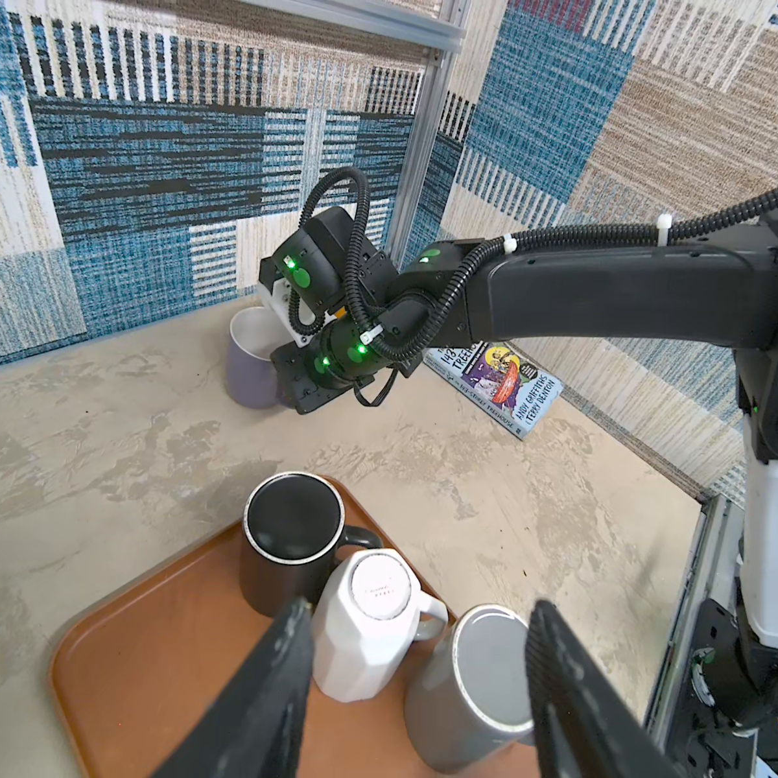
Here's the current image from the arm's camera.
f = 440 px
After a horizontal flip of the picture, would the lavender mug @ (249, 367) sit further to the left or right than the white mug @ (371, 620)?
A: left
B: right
B: right
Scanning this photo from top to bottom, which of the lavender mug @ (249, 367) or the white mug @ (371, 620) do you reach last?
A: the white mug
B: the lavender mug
A: the white mug
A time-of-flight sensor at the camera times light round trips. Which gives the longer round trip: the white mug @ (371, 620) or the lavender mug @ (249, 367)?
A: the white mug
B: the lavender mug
B: the lavender mug
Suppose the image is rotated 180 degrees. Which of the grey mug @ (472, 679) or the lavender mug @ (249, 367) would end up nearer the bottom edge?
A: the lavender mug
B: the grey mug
A: the lavender mug
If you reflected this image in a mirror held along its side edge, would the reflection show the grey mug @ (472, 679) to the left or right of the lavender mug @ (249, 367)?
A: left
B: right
A: left
